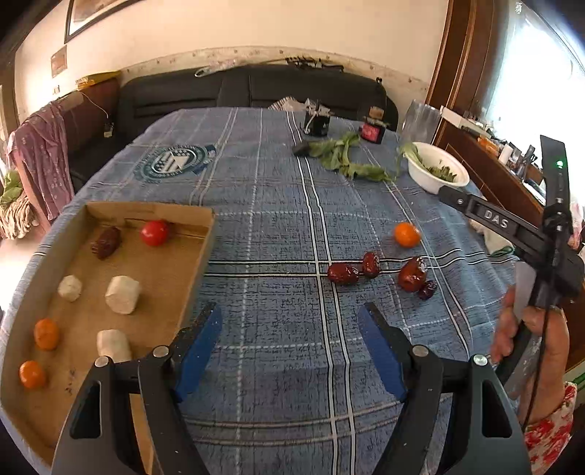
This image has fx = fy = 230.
Input: Please compare the surface at <446, 356> and the surface at <300, 57> and say which is nearer to the camera.
Output: the surface at <446, 356>
Input: Please compare the surface at <227, 204> and the surface at <273, 407> and say which is nearer to the camera.
Output: the surface at <273, 407>
Input: please estimate depth for the surface at <452, 288>
[mm]
Output: 228 mm
Input: How far into the scene is the surface at <415, 260>, counting from the camera, in mm?
Output: 224 mm
Input: What depth does the camera see the surface at <388, 305> at, in mm?
Output: 208 mm
